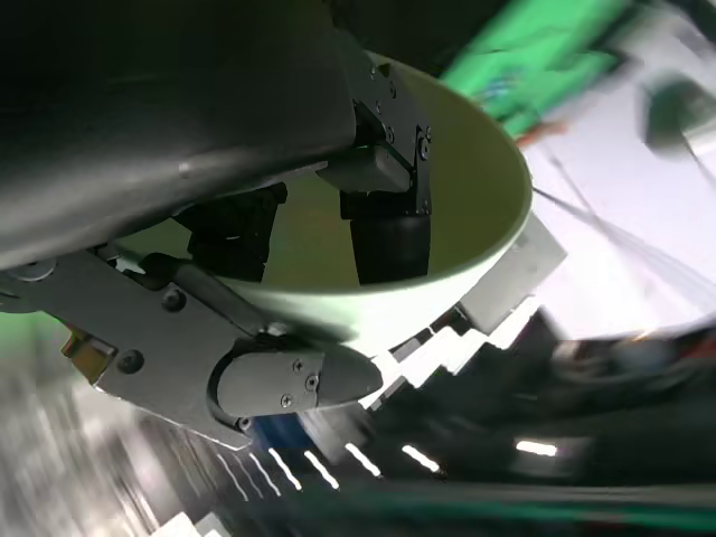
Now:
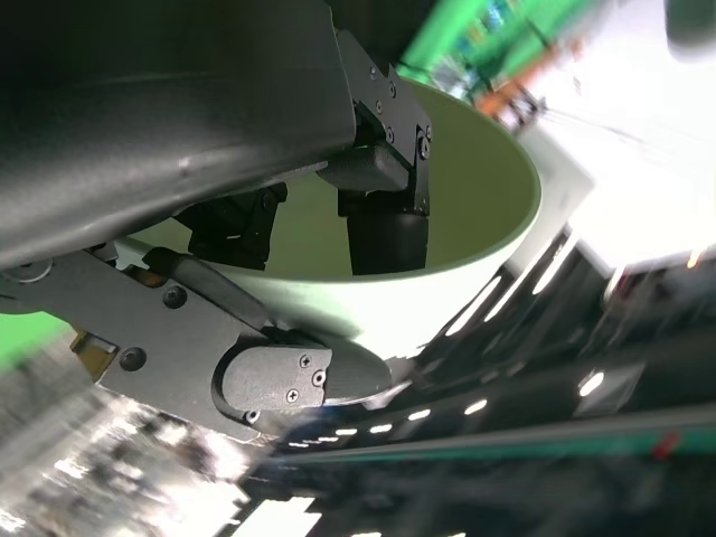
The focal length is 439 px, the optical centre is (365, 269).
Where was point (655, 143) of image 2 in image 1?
[620, 226]
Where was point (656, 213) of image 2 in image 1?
[616, 290]
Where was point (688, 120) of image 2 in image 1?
[652, 209]
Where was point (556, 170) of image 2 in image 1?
[530, 239]
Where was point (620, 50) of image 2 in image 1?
[596, 137]
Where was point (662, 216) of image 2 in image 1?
[622, 294]
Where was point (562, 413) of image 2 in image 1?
[509, 475]
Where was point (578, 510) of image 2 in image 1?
out of view
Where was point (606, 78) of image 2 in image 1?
[582, 160]
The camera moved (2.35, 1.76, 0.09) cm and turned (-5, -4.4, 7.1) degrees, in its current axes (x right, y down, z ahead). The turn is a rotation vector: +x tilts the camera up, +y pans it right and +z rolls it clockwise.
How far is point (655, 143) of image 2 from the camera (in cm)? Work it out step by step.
In image 1: (620, 226)
Lens distortion: small
Corrected for the turn = (620, 226) rotated by (5, 4.4, -7.1) degrees = (662, 148)
Parallax in x = 662 - 655 = 7 px, too small to triangulate
Depth by eye ≈ 152.8 cm
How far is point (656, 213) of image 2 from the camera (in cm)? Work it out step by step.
In image 1: (616, 290)
Lens distortion: small
Corrected for the turn = (616, 290) rotated by (5, 4.4, -7.1) degrees = (662, 217)
Parallax in x = 662 - 656 = 6 px, too small to triangulate
Depth by eye ≈ 172.2 cm
